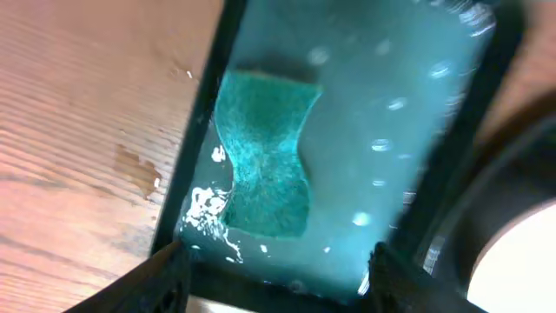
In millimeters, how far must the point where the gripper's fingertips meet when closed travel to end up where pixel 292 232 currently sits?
118

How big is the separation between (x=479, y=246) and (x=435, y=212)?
7.6 centimetres

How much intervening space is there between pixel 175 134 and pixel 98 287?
15.7 cm

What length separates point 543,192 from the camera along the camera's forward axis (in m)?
0.236

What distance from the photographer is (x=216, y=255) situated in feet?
0.779

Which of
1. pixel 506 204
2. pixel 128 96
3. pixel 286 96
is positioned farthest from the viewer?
pixel 506 204

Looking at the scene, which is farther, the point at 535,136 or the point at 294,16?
the point at 535,136

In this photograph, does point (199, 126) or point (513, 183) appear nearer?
point (199, 126)

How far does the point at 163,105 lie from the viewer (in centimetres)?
21.3

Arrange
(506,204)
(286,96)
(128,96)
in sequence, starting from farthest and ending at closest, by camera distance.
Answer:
(506,204), (128,96), (286,96)

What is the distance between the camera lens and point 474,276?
0.246 m

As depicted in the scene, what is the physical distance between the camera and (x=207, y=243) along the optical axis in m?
0.235

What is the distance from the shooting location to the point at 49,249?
23.6 centimetres

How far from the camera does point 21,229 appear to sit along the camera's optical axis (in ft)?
0.759

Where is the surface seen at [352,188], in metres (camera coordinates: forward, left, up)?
(0.228, -0.059, -0.025)

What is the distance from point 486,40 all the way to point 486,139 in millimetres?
78

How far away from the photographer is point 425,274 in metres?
0.070

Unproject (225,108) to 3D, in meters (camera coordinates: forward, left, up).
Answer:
(0.188, 0.036, 0.032)

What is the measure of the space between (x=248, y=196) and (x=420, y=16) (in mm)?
176

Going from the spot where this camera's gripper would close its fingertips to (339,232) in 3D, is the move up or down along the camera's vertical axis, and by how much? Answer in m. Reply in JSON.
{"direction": "down", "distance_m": 0.030}

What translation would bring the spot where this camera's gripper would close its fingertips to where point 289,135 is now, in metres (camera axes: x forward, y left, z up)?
(0.099, -0.008, 0.049)

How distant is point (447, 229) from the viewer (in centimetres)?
23.7

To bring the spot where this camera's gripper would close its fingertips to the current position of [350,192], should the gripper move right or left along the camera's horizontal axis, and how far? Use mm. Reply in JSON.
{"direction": "right", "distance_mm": 58}

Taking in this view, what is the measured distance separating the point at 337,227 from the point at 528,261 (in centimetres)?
17.6

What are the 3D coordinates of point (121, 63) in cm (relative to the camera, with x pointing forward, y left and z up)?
(20.5, 11.6, 6.9)

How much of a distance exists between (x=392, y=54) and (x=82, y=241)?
289mm

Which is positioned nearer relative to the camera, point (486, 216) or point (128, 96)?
point (128, 96)
